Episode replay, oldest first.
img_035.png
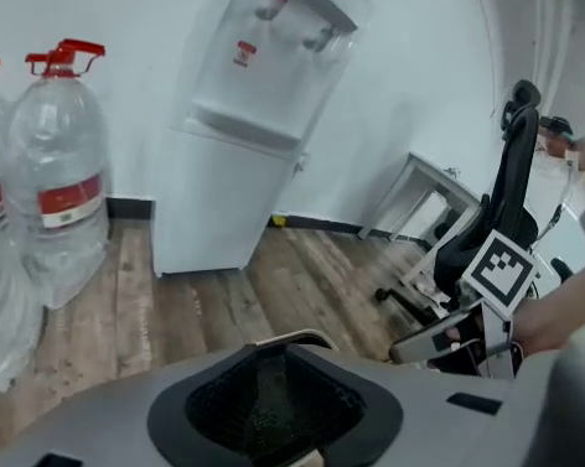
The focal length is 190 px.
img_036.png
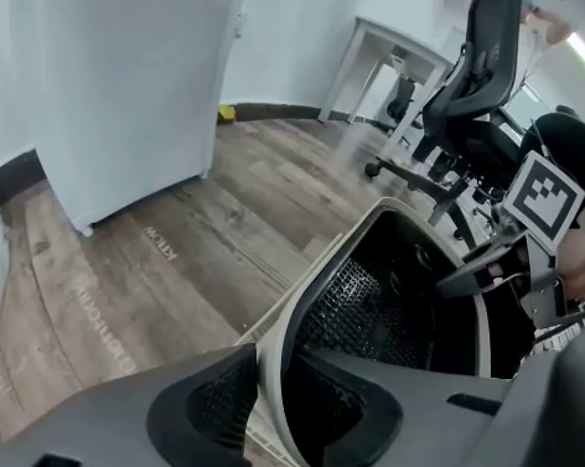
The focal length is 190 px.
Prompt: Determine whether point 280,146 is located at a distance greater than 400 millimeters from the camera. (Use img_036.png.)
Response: yes

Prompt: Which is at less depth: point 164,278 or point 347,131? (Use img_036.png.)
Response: point 164,278

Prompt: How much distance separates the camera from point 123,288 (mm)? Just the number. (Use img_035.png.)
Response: 360

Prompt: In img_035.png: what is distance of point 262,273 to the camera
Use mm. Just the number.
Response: 667

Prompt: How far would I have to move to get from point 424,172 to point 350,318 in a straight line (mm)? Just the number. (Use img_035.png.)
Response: 1146

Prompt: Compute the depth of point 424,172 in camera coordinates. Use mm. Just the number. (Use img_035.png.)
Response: 1178

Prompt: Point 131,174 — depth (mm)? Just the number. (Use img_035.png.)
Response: 460

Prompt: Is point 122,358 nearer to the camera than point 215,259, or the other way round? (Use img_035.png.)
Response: point 122,358

